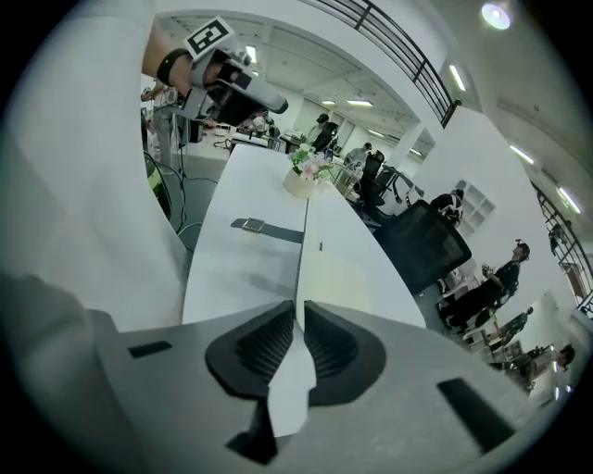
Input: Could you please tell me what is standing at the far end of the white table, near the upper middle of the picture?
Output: It is a pot of pink and white flowers with green leaves.
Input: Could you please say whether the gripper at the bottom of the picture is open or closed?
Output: The gripper looks closed, with its two black fingers nearly touching.
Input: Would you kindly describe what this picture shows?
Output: A fisheye view from a gripper shows a long white table with a dark strap-like item and a flower pot on it, another handheld device at the upper left, and people and black chairs in a bright indoor workspace.
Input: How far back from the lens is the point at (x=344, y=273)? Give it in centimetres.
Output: 33.9
